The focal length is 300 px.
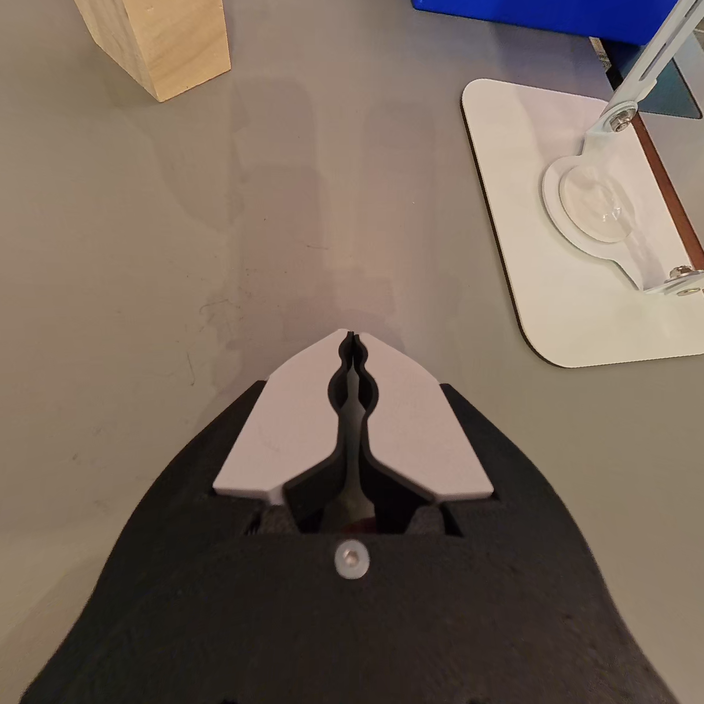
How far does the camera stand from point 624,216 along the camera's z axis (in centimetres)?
21.1

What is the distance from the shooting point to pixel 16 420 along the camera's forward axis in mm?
115

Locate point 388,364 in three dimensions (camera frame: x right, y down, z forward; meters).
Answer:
(0.013, 0.004, 0.104)

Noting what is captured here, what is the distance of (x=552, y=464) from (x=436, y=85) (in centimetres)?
27.0

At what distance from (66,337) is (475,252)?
218 mm

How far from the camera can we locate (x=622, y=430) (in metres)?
0.179

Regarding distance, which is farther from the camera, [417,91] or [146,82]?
[417,91]

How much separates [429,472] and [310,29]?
0.289 meters

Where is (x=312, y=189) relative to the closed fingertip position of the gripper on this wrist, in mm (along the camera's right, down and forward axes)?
(-24, -87, 28)

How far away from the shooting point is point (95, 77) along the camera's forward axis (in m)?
0.159

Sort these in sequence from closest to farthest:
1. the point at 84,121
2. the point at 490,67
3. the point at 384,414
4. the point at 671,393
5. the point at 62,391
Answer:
1. the point at 384,414
2. the point at 62,391
3. the point at 84,121
4. the point at 671,393
5. the point at 490,67

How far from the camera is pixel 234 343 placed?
0.141 m

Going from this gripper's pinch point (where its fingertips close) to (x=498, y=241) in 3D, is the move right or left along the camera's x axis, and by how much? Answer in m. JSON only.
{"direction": "right", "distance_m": 0.096}

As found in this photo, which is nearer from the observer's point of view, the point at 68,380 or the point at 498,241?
the point at 68,380

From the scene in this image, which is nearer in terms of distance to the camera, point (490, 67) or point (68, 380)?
point (68, 380)

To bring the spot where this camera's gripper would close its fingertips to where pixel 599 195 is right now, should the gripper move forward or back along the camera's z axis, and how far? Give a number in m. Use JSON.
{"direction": "forward", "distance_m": 0.065}

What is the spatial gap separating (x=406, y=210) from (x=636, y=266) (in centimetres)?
16.9

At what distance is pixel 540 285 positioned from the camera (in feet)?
0.621

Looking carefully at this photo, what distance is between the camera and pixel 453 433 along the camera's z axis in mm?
79

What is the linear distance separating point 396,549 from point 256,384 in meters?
0.063

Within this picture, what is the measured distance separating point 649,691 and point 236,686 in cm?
5.6

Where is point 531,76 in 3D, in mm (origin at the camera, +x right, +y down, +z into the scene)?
(151, -232, 249)

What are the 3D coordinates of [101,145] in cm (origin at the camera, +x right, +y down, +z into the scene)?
(-12.8, -10.5, 15.0)

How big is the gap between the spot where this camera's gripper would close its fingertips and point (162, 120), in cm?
15.9

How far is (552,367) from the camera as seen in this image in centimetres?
17.9

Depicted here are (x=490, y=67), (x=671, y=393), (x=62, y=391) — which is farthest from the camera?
(x=490, y=67)

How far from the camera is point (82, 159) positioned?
14.7 centimetres
